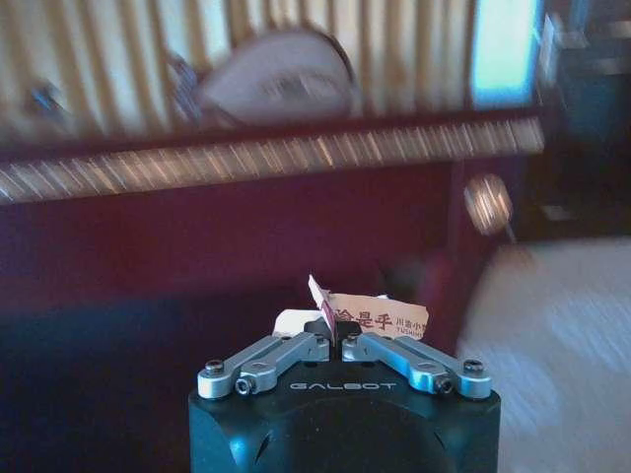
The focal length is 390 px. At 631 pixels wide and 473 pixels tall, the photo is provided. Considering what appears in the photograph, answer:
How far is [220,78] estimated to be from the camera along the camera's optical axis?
4.879 feet

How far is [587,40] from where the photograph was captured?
57.27 inches

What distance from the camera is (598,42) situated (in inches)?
57.22

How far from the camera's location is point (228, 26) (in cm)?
171.4

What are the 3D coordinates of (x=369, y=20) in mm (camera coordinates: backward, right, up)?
(-1840, 275, 1047)

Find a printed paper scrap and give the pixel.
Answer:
[374,317]

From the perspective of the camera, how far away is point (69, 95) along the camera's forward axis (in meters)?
1.70

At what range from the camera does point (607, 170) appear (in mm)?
1667

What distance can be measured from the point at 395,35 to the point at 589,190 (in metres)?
1.15

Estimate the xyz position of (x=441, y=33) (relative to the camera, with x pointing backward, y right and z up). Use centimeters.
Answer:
(-189.2, 63.8, 101.4)

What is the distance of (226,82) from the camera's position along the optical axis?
149.0 centimetres

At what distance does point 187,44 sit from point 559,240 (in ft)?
6.43

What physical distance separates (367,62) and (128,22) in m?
1.10

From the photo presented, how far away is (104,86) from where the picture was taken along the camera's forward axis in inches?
68.46

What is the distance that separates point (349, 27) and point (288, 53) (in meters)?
0.53
